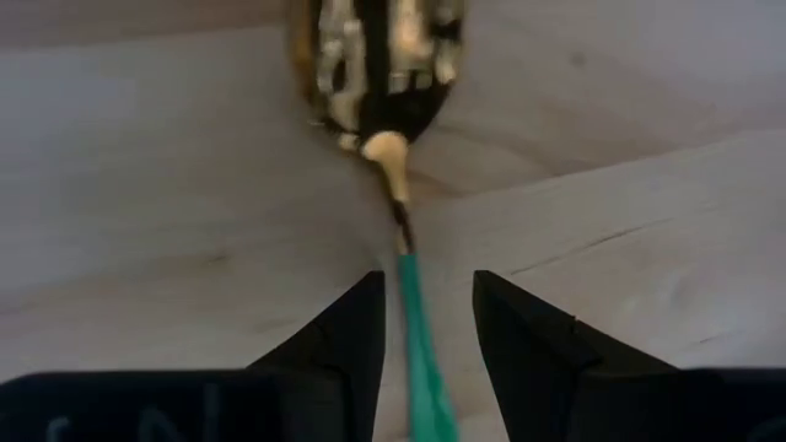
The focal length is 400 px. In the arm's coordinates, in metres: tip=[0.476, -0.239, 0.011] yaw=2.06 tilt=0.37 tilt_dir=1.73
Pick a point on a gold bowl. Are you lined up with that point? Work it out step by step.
Gold bowl: pixel (373, 62)
Spot straight below the gripper: (424, 282)
Gap right in the image ~ -0.014 m
Gap up in the image ~ 0.059 m
Image right, in the arm's axes = (cos(yaw), sin(yaw)) = (cos(2.06), sin(2.06)) = (-0.470, 0.883)
Image up, in the arm's axes = (-sin(yaw), cos(yaw)) = (-0.883, -0.470)
Move = gap right * image right + gap up * image up = -0.014 * (-0.470, 0.883) + 0.059 * (-0.883, -0.470) = (-0.046, -0.040) m
New position = tip + move = (0.476, -0.239) + (-0.046, -0.040) = (0.430, -0.279) m
Distance to move = sqrt((-0.046)**2 + (-0.040)**2) = 0.061 m
Lined up (within 0.02 m)? 0.061 >= 0.02, so no
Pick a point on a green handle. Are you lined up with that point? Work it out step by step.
Green handle: pixel (415, 338)
Spot straight below the gripper: (424, 282)
Gap right in the image ~ -0.002 m
Gap up in the image ~ -0.019 m
Image right, in the arm's axes = (cos(yaw), sin(yaw)) = (cos(2.06), sin(2.06)) = (-0.470, 0.883)
Image up, in the arm's axes = (-sin(yaw), cos(yaw)) = (-0.883, -0.470)
Move = gap right * image right + gap up * image up = -0.002 * (-0.470, 0.883) + (-0.019) * (-0.883, -0.470) = (0.018, 0.007) m
New position = tip + move = (0.476, -0.239) + (0.018, 0.007) = (0.494, -0.232) m
Distance to move = sqrt(0.018**2 + 0.007**2) = 0.019 m
Lined up (within 0.02 m)? 0.019 < 0.02, so yes
